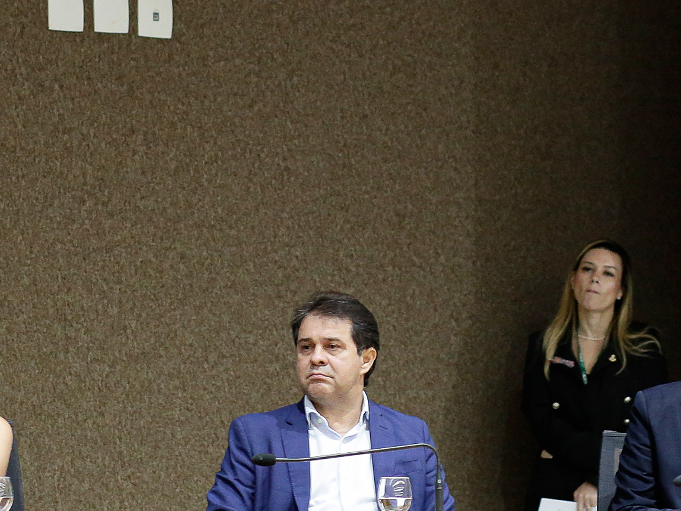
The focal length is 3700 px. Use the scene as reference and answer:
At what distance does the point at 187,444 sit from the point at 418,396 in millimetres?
839

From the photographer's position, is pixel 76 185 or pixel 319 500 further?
pixel 76 185

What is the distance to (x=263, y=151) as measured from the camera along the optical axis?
415 inches

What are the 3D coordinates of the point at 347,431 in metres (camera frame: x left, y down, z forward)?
(-0.01, 0.35, 7.38)

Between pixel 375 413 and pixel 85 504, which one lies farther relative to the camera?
pixel 85 504

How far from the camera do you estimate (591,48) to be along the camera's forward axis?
11363mm

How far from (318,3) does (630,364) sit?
4.57 ft

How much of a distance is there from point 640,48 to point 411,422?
4137mm

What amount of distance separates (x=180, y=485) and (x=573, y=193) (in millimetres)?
1747

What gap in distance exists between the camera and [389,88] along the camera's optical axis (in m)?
10.8

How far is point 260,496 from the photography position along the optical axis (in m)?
7.17

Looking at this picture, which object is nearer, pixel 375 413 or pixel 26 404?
pixel 375 413

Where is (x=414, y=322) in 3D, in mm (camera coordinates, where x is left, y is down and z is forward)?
(-217, 195, 10802)

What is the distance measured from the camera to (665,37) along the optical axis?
1159cm

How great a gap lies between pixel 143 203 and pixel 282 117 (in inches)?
22.4

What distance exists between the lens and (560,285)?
11.2m

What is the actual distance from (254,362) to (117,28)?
102 cm

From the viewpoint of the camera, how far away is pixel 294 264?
34.6ft

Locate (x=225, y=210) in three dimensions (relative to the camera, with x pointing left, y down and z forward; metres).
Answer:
(0.33, -0.13, 10.43)

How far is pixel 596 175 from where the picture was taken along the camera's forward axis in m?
11.3

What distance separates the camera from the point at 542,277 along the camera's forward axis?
11.1m
